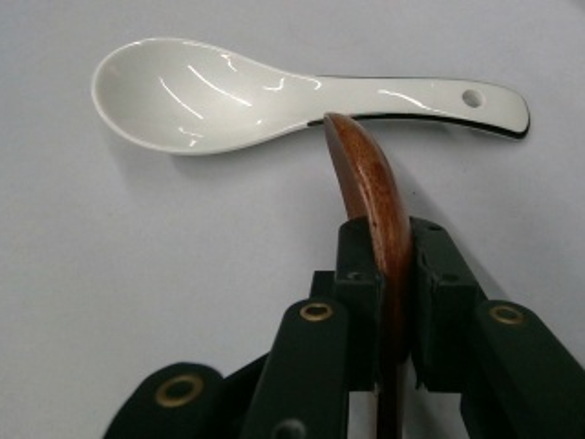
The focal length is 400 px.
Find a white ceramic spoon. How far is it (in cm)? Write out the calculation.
Location: (234, 90)
Edges: (92, 96), (520, 96)
Apparent size = 520 - 92 = 428 px
Real size ≈ 13.0 cm
Depth = focal length × real size / apparent size = 400 × 13.0 / 428 = 12.1 cm
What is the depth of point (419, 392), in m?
0.083
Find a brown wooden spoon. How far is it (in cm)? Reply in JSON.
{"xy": [364, 172], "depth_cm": 8.7}
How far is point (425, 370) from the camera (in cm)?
7.4
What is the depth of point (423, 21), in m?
0.145
